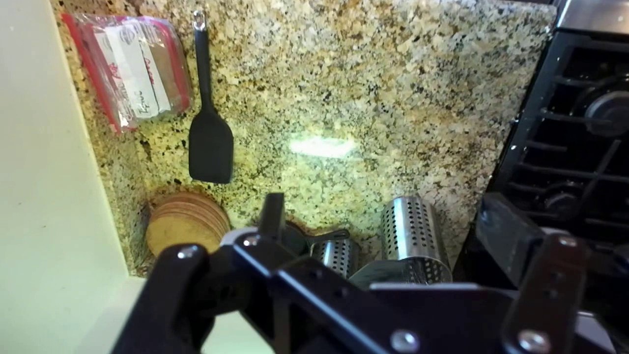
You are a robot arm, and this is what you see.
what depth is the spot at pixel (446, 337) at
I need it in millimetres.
roughly 81 millimetres
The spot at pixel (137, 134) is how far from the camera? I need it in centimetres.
roughly 76.7 centimetres
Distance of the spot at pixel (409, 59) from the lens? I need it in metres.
roughly 0.615 metres
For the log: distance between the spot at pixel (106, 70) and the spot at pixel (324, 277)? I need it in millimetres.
roughly 653 millimetres
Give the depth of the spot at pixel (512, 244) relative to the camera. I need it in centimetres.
roughly 13.4 centimetres
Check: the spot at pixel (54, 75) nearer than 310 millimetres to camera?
no
